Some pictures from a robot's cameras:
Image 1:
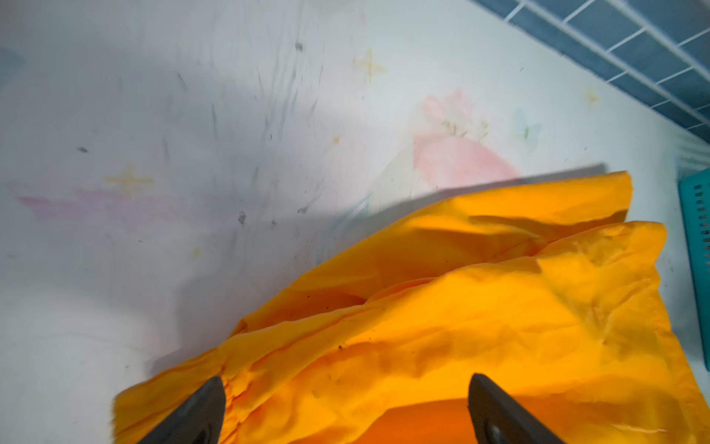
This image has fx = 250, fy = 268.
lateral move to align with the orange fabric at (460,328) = Right 8 centimetres.
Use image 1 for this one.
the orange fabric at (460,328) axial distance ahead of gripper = 7 centimetres.
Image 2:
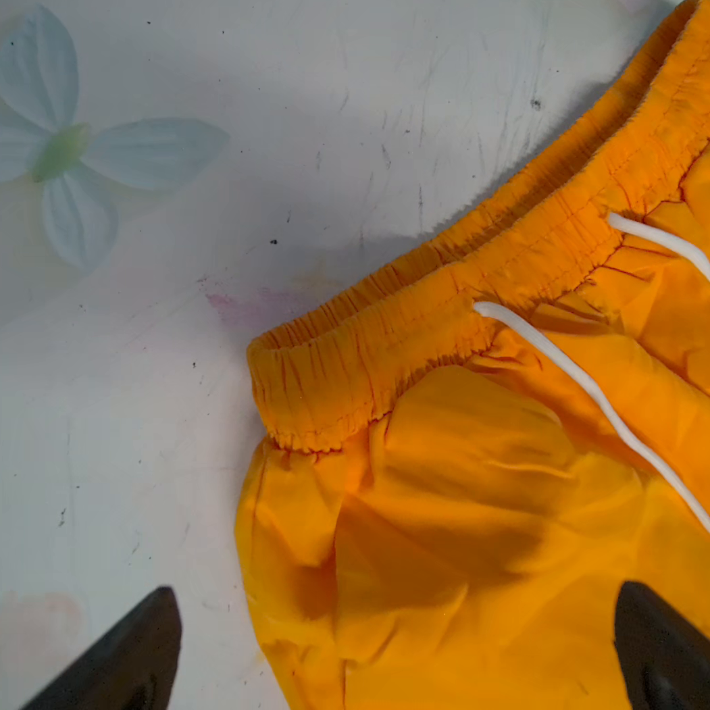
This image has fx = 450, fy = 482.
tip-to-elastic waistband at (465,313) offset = Right 3 centimetres, up 1 centimetre and forward 12 centimetres.
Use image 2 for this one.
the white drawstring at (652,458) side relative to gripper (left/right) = Right.
